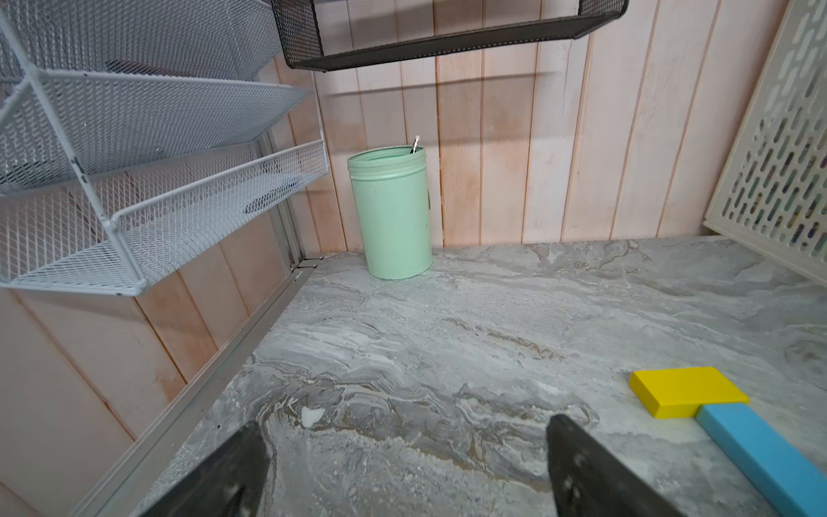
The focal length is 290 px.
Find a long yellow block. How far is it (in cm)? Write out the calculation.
Position in the image: (673, 392)
Edge pixels: (687, 368), (690, 416)
Span in pixels = sqrt((690 - 687)**2 + (416 - 368)**2) = 48 px
Actual span ~ 3.4 cm
Distance from the camera = focal length * actual span / span in pixels = 290 * 3.4 / 48 = 20.5 cm
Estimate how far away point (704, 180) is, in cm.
43.9
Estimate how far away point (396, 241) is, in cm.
40.9
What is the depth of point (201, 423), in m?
0.261
